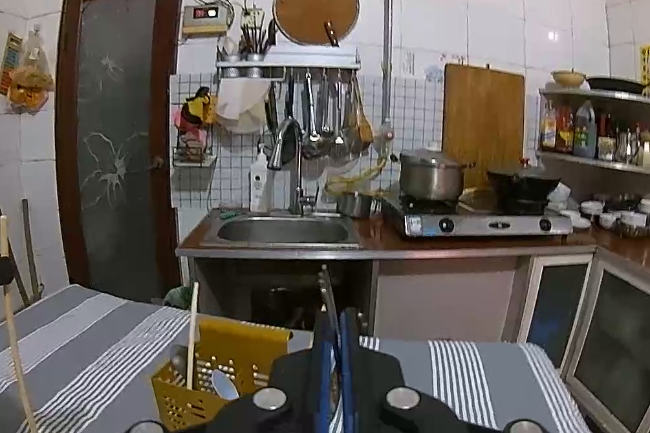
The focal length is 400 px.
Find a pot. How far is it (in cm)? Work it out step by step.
Location: (429, 176)
Opposite edges: (400, 173), (463, 177)
Size in pixels = sqrt((463 - 400)^2 + (177 - 173)^2) = 63 px
Actual size ≈ 23.4 cm
Depth = focal length * actual size / size in pixels = 400 * 23.4 / 63 = 148.6 cm
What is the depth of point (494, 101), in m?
1.71
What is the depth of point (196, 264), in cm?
122.8
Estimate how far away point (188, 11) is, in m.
1.48
